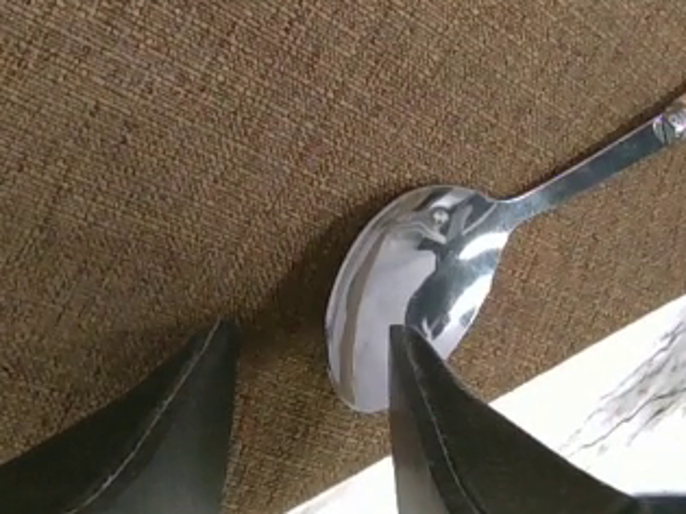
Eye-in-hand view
**Question:** What's the depth of the spot at pixel <214, 118> in this frame (centimeters)? Number only.
**Answer:** 13.4

**Question:** What's the depth of the spot at pixel <194, 332> in this frame (centimeters)? Number only.
**Answer:** 14.7

**Question:** What's the depth of the spot at pixel <410, 123> in this frame (centimeters)? Number only.
**Answer:** 15.2

